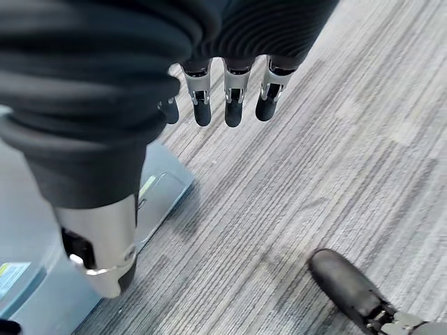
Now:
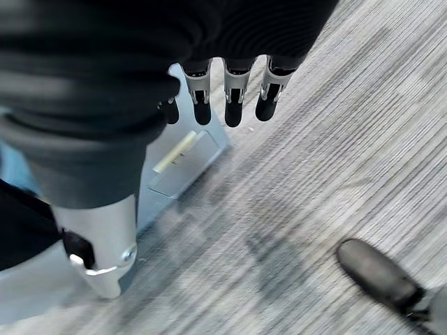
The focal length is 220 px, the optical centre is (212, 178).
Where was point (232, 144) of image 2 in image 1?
[199, 178]
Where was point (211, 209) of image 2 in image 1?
[185, 247]
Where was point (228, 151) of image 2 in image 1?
[195, 186]
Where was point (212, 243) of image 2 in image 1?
[190, 282]
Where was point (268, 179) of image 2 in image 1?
[235, 209]
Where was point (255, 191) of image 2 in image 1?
[225, 222]
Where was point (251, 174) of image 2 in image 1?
[219, 205]
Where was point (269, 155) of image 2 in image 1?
[233, 187]
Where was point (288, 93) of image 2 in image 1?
[243, 127]
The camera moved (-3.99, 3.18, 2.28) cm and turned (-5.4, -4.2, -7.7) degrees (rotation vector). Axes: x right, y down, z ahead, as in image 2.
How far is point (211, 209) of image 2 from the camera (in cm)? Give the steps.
Same point in image 1: (185, 247)
Lens distortion: small
Without the rotation = (185, 247) rotated by (5.4, 4.2, 7.7) degrees = (194, 221)
Disparity in x = 194 − 211 = -17 px
Pixels from centre = 194 − 212 = -18 px
Depth = (focal length × move right − pixels from centre × move ahead) ÷ disparity = (220 × (-3.99) − (-18) × 2.28) ÷ (-17) = (-877.8 − (-41.04)) ÷ (-17) = -836.76 ÷ (-17) = 49.2 cm
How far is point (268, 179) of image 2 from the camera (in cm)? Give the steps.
Same point in image 1: (235, 209)
Lens distortion: small
Without the rotation = (235, 209) rotated by (5.4, 4.2, 7.7) degrees = (248, 192)
Disparity in x = 248 − 268 = -20 px
Pixels from centre = 248 − 212 = 36 px
Depth = (focal length × move right − pixels from centre × move ahead) ÷ disparity = (220 × (-3.99) − 36 × 2.28) ÷ (-20) = (-877.8 − 82.08) ÷ (-20) = -959.88 ÷ (-20) = 48.0 cm
